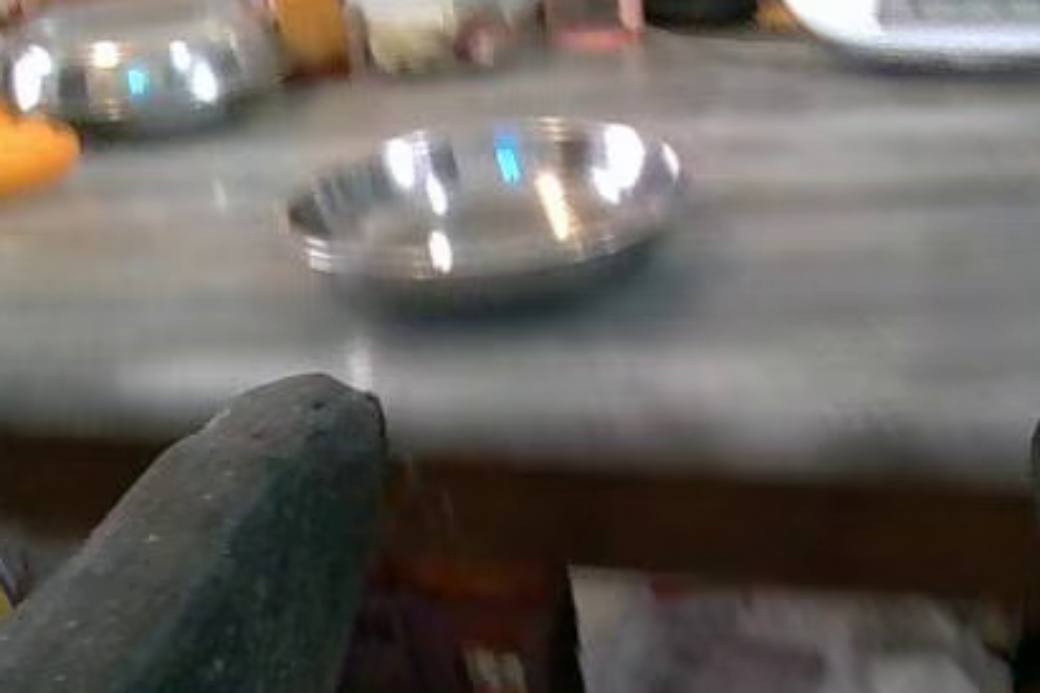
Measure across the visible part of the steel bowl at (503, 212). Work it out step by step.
Real span ~ 13.9 cm
Opposite edges: (298, 235), (678, 194)
Span in the image = sqrt((678 - 298)**2 + (235 - 194)**2) = 382 px
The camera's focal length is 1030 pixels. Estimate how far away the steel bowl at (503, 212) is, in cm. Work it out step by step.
Depth = focal length * real span / span in the image = 1030 * 13.9 / 382 = 37.5 cm
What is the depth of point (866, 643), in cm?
83.6
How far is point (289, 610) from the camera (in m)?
0.076
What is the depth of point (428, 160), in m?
0.427
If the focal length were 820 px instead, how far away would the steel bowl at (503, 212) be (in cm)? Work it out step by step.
Depth = focal length * real span / span in the image = 820 * 13.9 / 382 = 29.8 cm
